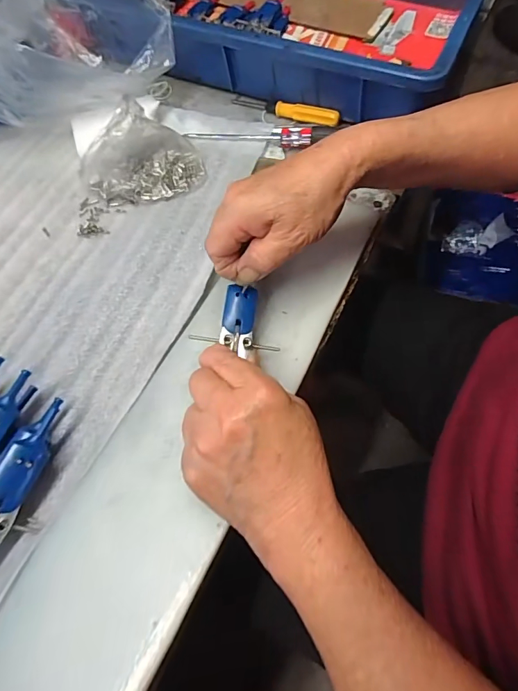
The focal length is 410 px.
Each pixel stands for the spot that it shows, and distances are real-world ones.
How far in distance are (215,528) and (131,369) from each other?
0.393 ft

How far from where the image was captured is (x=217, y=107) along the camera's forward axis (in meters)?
0.429

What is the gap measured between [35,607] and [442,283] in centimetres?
101.0

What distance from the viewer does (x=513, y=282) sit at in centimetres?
101.5

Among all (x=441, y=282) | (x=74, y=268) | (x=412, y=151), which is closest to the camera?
(x=412, y=151)

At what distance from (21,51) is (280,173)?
26.0cm

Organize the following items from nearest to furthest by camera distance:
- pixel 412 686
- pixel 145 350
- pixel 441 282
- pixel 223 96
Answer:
pixel 412 686 → pixel 145 350 → pixel 223 96 → pixel 441 282

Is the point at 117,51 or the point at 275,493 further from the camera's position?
the point at 117,51

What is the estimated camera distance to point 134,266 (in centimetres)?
34.9

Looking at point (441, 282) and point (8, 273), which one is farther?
point (441, 282)

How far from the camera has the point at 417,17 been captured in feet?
1.470

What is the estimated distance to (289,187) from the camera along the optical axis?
0.230 meters

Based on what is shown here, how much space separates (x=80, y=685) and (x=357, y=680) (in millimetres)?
136

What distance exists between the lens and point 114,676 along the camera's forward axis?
24.3cm

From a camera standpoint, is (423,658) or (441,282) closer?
(423,658)

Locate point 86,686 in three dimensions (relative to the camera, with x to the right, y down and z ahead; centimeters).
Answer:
(-8.1, 16.1, 24.4)

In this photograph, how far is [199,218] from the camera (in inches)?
14.28

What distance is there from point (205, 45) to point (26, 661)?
475 millimetres

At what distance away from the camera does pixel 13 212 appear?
388mm

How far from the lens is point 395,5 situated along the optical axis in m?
0.459

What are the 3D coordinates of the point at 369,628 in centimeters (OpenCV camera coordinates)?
(5.3, 12.5, 20.8)

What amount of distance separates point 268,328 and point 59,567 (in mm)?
180

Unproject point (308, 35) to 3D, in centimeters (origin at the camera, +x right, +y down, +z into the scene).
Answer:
(6.3, -39.6, 46.2)
